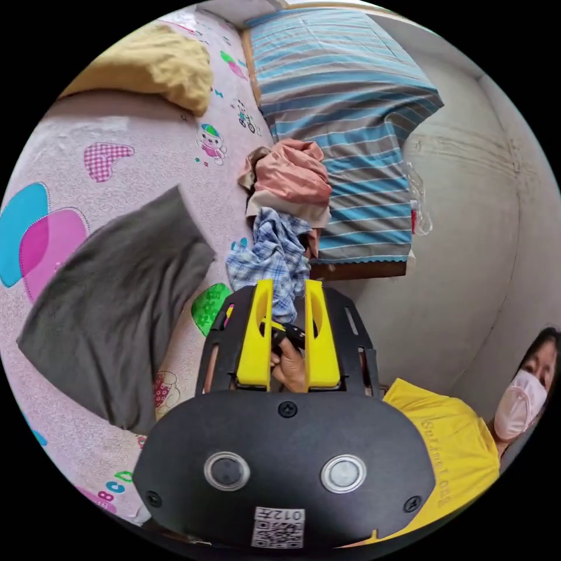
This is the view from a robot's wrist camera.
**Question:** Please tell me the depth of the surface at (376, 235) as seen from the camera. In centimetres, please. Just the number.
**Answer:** 80.6

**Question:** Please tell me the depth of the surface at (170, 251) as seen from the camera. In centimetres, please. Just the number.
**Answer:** 26.1

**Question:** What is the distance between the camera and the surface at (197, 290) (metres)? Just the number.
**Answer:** 0.349

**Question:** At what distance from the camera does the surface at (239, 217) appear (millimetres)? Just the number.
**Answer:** 490

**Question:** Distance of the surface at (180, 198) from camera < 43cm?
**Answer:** yes

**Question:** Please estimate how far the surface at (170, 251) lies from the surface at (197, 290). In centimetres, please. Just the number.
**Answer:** 11.7

